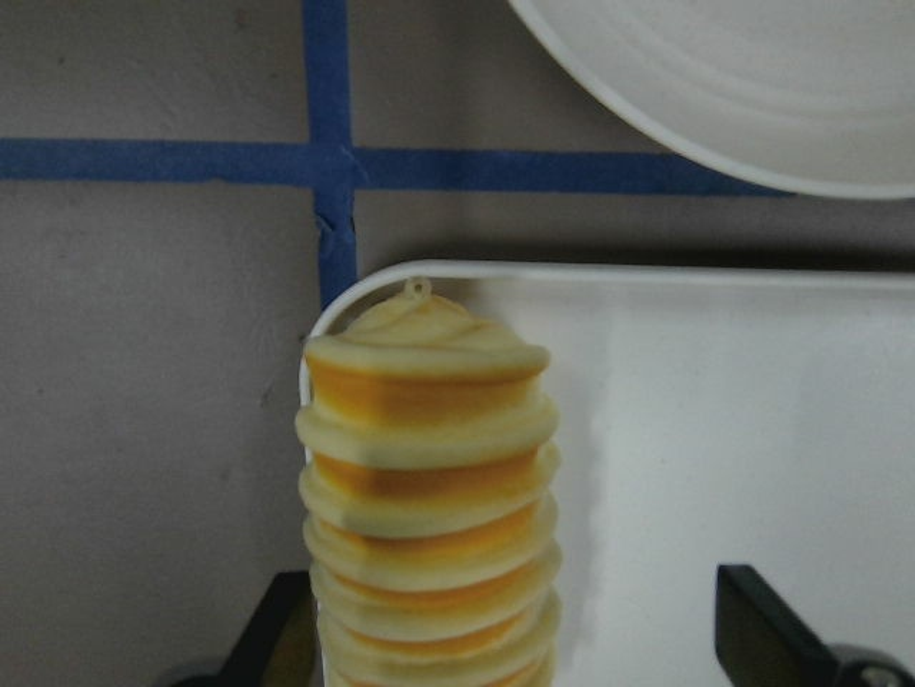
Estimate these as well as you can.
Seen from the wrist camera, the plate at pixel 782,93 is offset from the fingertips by 6.0 centimetres to the right.
